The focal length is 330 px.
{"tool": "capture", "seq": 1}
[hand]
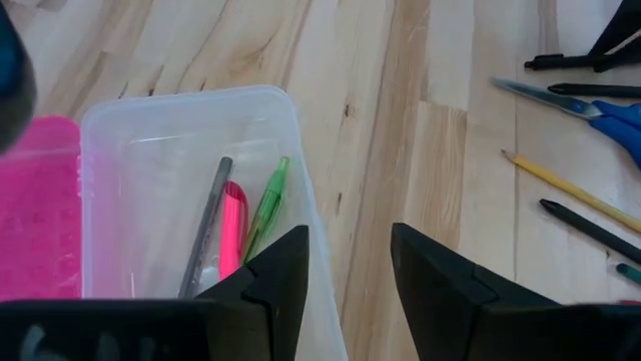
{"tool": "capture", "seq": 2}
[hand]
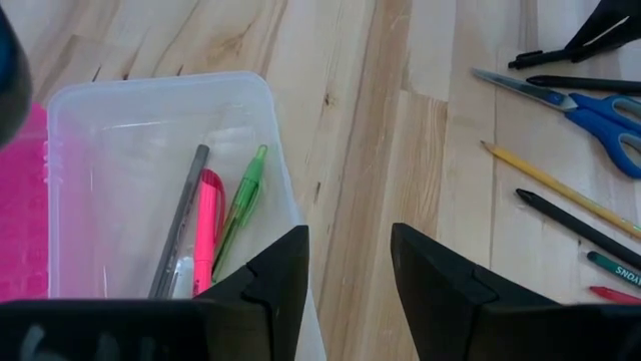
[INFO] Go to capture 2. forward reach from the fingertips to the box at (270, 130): 13 centimetres.
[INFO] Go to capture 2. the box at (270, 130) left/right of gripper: Left.
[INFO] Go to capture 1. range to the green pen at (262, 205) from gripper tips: 12 centimetres.
